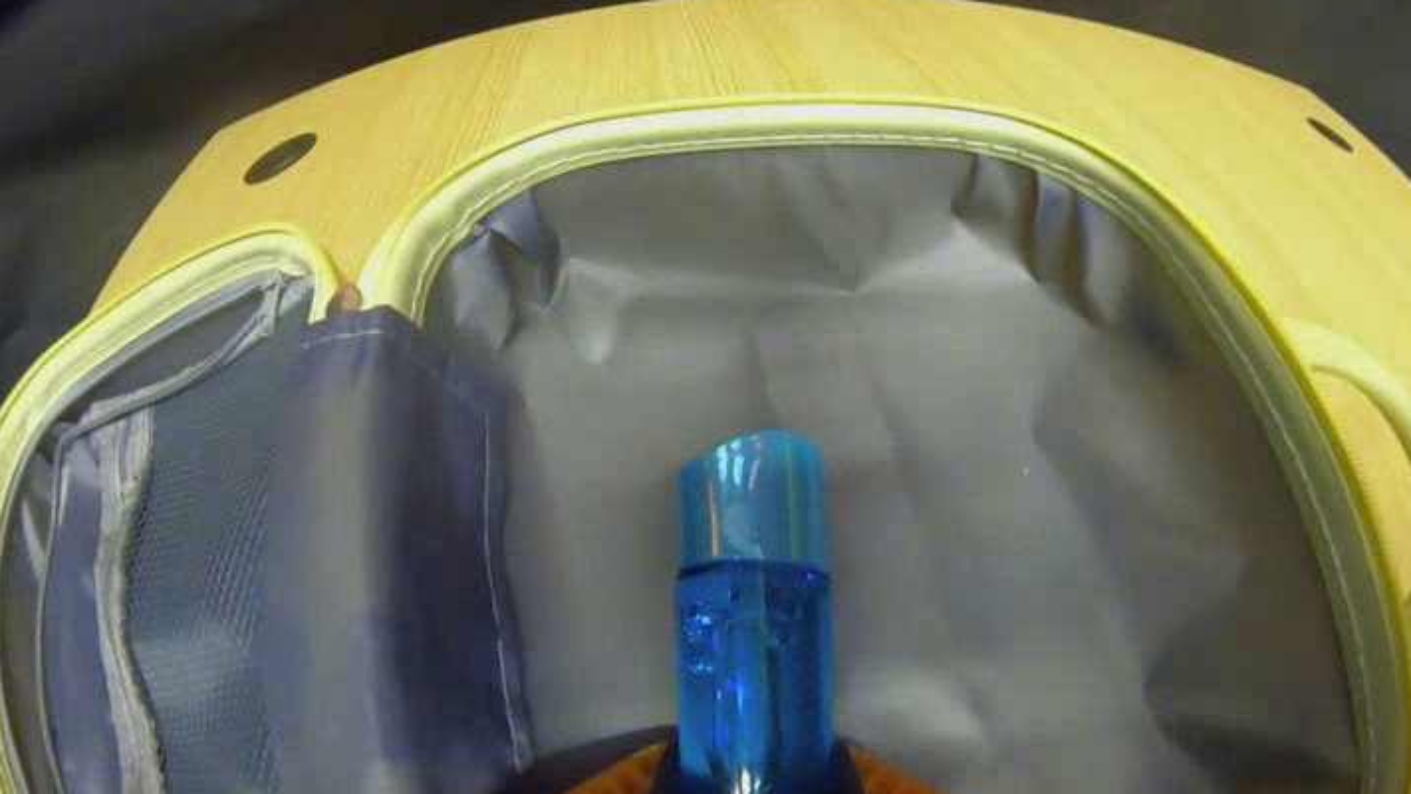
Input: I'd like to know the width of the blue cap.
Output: 3.3cm
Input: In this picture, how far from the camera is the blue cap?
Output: 14.0cm
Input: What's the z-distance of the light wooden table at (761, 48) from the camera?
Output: 30.8cm
